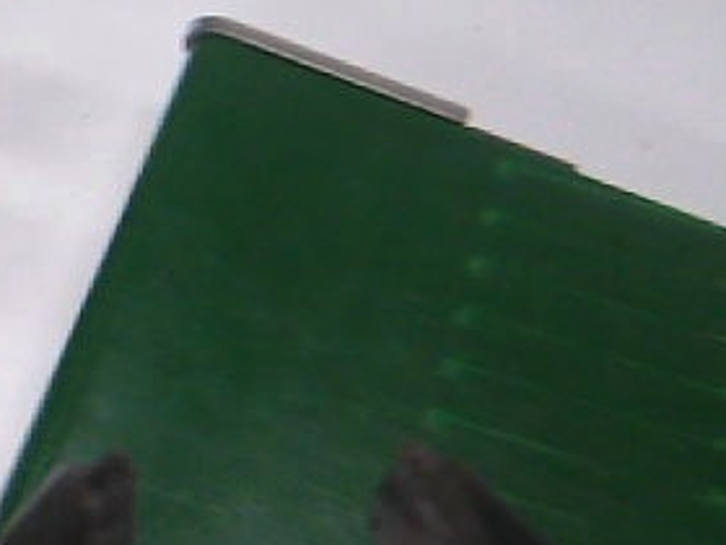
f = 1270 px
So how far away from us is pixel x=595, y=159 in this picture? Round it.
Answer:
0.44 m
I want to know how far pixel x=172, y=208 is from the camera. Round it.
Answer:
0.33 m
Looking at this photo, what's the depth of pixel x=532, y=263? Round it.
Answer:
0.35 m
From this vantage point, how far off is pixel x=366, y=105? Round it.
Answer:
0.35 m
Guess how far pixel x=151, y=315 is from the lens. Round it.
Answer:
0.32 m
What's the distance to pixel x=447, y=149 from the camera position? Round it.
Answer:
0.35 m
